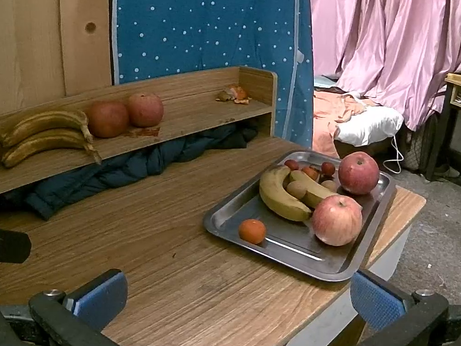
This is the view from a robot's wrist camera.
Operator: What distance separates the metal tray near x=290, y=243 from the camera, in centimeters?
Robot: 42.6
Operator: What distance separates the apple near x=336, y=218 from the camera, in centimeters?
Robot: 39.5
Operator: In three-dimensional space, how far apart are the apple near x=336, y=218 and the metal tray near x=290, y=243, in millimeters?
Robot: 68
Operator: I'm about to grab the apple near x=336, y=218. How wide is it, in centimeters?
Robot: 6.1
